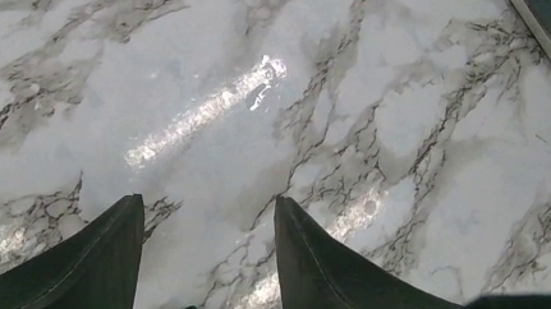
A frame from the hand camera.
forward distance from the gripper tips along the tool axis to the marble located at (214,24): 0.176 m
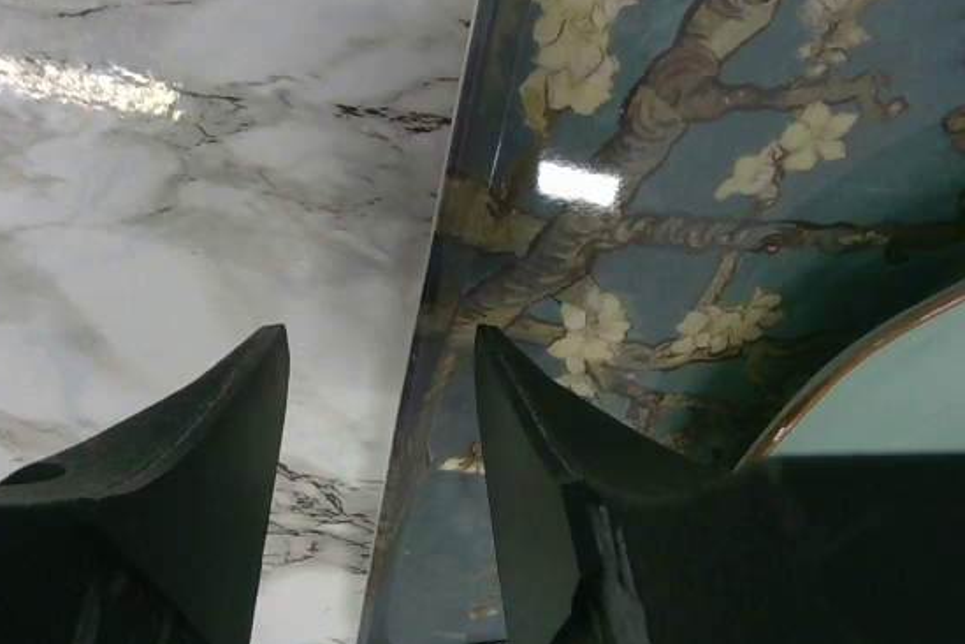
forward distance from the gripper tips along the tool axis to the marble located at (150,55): 0.034 m
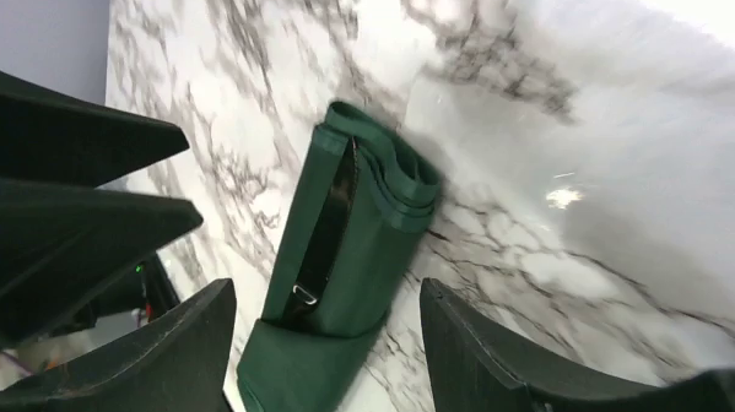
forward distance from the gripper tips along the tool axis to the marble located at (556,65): 0.071 m
